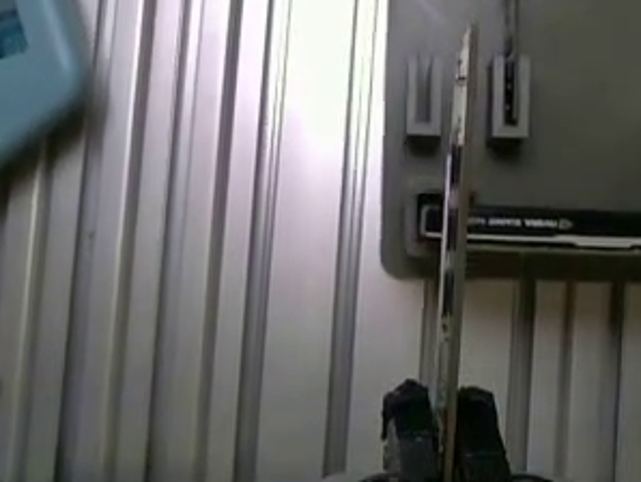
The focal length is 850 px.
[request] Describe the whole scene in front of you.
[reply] Two black gripper fingers at the bottom hold a thin board seen edge-on, over a ridged silvery surface. At the upper right is a grey holder with small slotted parts and a dark strip with light lettering. The corner of a light blue object shows at the upper left.
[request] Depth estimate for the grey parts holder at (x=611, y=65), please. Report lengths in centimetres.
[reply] 36 cm
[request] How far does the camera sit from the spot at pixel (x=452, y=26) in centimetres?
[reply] 36 cm
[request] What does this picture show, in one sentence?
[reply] A gripper is holding a thin board edge-on above a ridged metallic surface, with a grey slotted holder at the upper right and part of a blue object at the upper left.
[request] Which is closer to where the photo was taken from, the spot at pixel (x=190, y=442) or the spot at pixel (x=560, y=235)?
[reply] The spot at pixel (x=560, y=235)
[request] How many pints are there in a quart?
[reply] Two pints
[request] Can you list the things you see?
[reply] Black gripper fingers, a thin upright board, a grey holder, a blue object, a ridged metal surface
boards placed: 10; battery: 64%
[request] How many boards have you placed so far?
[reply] I have placed 10 boards so far.
